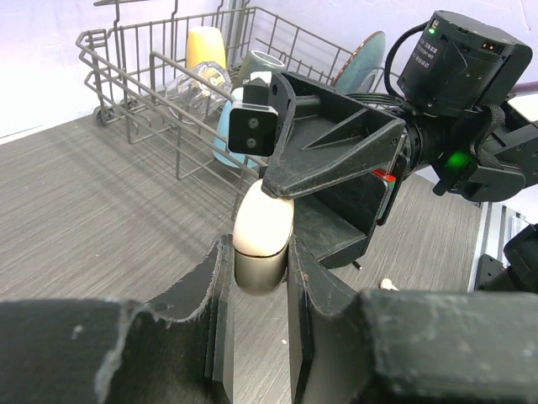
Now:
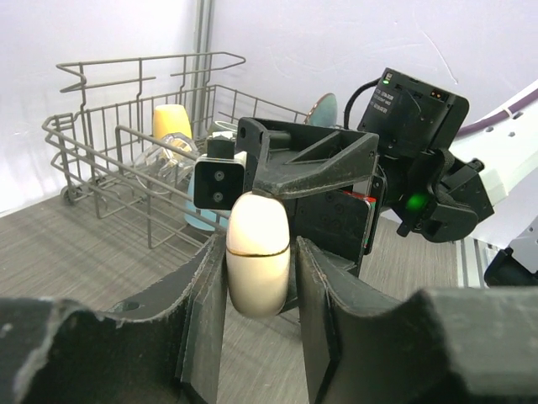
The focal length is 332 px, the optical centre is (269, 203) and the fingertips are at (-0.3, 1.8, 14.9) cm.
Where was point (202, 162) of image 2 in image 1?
[237, 109]
